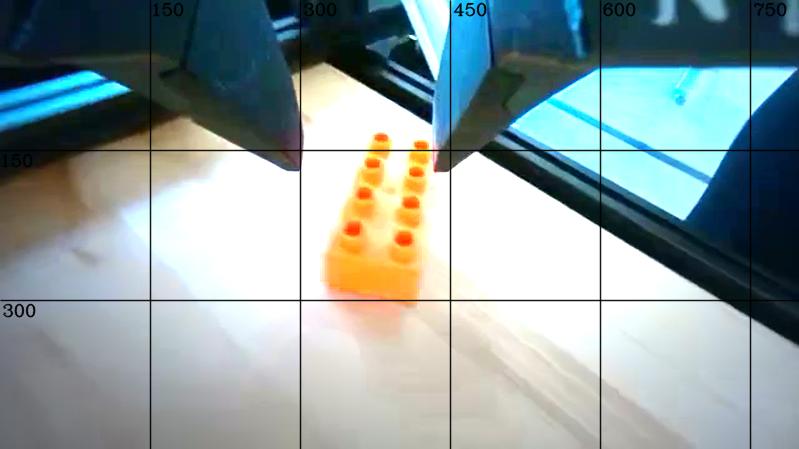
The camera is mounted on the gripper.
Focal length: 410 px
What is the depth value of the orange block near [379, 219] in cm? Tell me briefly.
The orange block near [379, 219] sits about 14.7 centimetres away.

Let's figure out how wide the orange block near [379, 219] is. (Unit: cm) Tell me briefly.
I'd say 3.5 centimetres.

